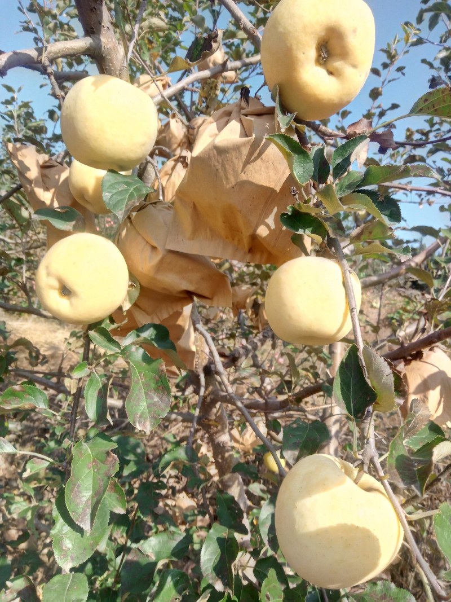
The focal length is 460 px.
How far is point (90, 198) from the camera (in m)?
0.43
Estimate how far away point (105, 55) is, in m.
0.42
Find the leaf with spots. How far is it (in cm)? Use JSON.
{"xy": [89, 478], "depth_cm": 36.6}
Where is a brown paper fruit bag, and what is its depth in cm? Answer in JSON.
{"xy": [235, 190], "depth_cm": 36.7}
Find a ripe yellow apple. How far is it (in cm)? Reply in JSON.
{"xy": [335, 523], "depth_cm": 29.1}
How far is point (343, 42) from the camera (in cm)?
33.3
